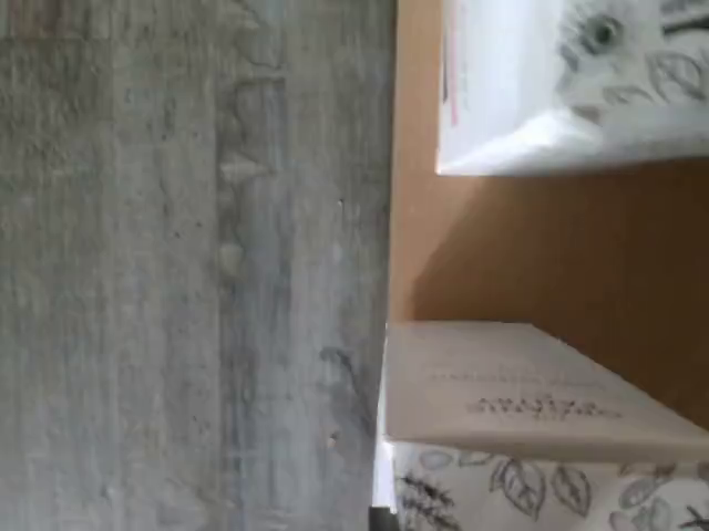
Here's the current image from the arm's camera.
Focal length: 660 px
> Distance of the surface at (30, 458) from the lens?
37.8 centimetres
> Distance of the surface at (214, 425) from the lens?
38.0 centimetres
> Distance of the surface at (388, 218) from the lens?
37.3 centimetres
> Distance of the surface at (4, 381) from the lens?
37.3 centimetres
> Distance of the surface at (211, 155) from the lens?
36.5 centimetres
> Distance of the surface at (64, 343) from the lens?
37.2 centimetres
